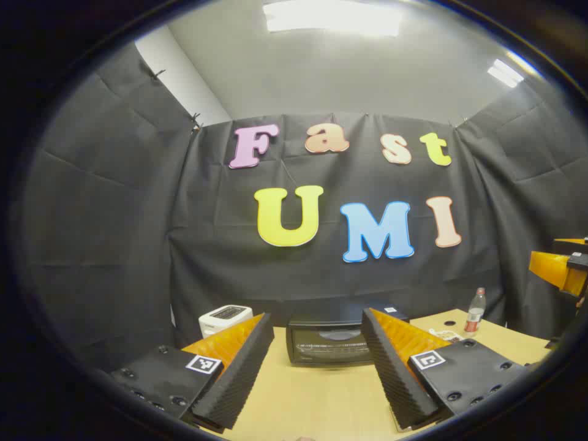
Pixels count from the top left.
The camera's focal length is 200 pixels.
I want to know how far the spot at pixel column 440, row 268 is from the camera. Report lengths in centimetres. Estimated at 78.8 centimetres.
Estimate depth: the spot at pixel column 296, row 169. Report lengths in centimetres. Depth: 107.3 centimetres.
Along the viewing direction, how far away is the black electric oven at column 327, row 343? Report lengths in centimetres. About 46.5 centimetres from the camera.
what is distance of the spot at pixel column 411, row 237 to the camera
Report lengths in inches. Looks like 34.5 inches.
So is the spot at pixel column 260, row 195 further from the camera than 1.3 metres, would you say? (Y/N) N.
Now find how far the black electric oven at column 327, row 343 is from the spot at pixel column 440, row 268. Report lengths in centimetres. They're about 75.9 centimetres apart.
